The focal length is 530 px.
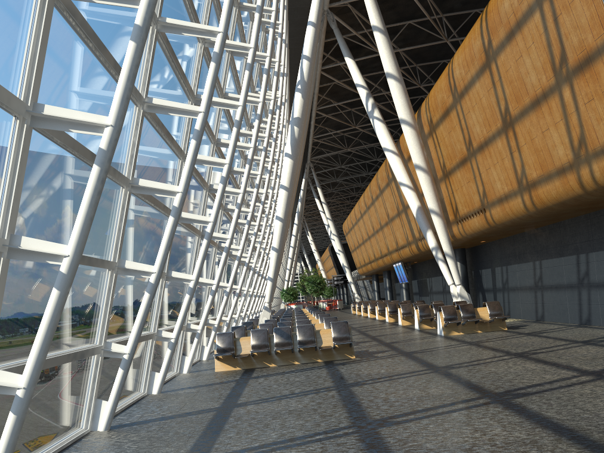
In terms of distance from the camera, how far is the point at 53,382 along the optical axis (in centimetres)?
566

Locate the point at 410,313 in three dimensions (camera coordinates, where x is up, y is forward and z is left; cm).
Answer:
(-353, 2125, -445)

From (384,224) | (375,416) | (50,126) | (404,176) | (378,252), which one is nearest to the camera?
(50,126)

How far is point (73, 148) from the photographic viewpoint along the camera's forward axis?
17.6 feet

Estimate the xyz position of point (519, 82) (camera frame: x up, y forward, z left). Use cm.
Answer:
(326, 1242, -496)

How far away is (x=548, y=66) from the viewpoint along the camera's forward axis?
11.2 metres

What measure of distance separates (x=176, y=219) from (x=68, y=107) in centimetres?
216

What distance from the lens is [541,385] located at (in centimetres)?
698

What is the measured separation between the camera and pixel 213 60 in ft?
24.2

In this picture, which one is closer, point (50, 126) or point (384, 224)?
point (50, 126)

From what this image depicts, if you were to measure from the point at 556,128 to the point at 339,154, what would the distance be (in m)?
49.9

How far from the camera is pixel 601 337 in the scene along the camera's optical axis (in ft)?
37.7

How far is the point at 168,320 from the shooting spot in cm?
1065

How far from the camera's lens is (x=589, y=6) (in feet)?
31.4

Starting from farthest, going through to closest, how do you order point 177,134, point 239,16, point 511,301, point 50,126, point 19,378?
point 511,301 > point 239,16 > point 177,134 > point 50,126 > point 19,378

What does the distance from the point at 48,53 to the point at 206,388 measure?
21.2 feet

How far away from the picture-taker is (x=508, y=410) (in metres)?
5.79

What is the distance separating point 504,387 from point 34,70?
21.8 ft

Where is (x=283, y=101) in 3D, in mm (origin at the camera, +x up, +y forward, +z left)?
(4869, 21394, 716)

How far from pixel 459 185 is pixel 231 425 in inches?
535

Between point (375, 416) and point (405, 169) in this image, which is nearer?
point (375, 416)

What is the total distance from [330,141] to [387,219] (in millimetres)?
23331

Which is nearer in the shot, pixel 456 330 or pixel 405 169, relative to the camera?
pixel 456 330
